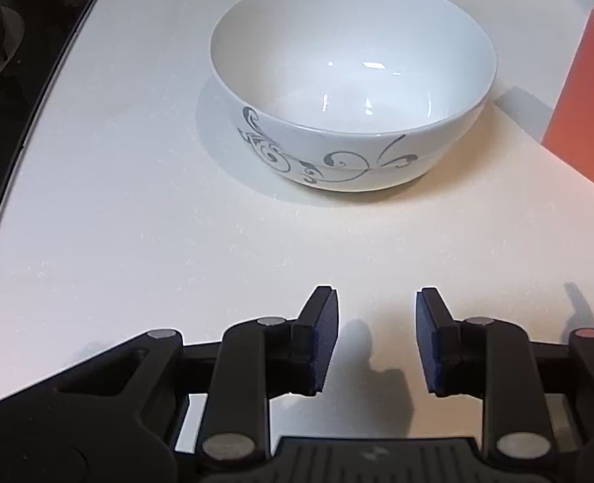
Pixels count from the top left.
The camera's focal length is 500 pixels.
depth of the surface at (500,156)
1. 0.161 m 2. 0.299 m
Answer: 2
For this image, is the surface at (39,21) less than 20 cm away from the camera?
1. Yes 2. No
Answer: 2
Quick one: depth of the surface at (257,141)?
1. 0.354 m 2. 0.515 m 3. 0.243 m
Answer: 3
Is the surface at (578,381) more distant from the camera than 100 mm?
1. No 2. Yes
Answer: 1
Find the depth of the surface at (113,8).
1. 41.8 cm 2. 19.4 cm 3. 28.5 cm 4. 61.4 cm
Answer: 1
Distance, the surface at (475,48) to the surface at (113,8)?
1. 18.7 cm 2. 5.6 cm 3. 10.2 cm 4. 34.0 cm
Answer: 4
